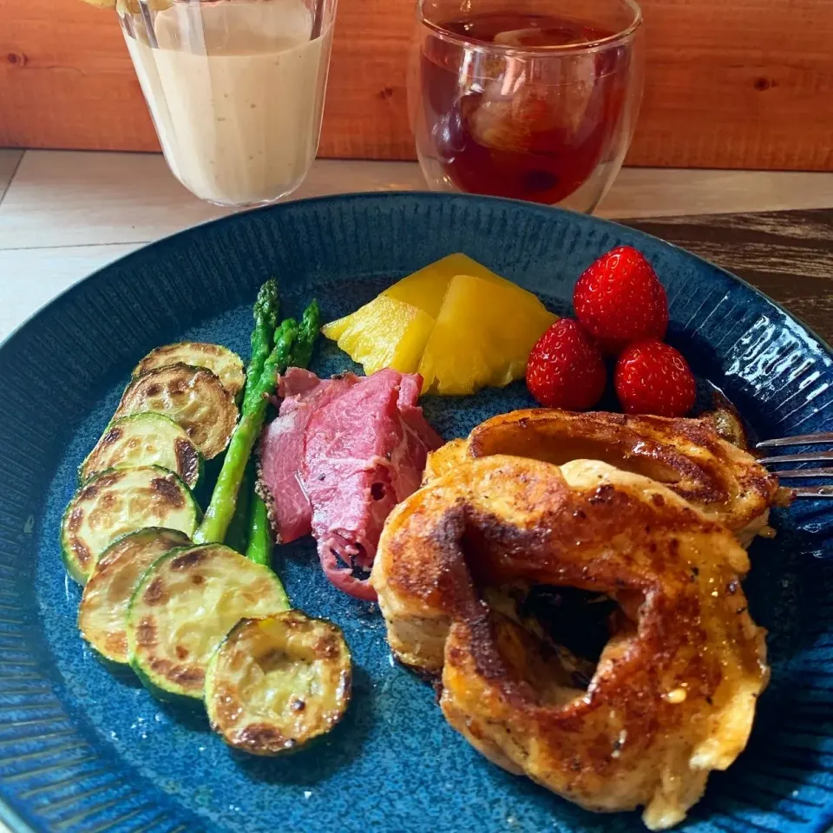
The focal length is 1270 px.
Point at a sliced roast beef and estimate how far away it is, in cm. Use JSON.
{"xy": [344, 463], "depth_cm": 35.8}
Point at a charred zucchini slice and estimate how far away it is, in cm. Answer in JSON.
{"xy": [193, 613], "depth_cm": 30.8}
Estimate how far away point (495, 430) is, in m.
0.334
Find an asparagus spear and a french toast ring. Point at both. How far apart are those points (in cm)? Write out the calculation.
Asparagus spear: pixel (252, 379), depth ≈ 38.0 cm
French toast ring: pixel (634, 453), depth ≈ 32.9 cm
Offset in the image plane ≈ 10.8 cm
Depth offset = 38.0 - 32.9 = 5.1 cm
Distance = √(offset in the image plane² + depth offset²) = √(10.8² + 5.1²) = 11.9 cm
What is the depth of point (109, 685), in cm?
30.6
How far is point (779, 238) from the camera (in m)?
0.462
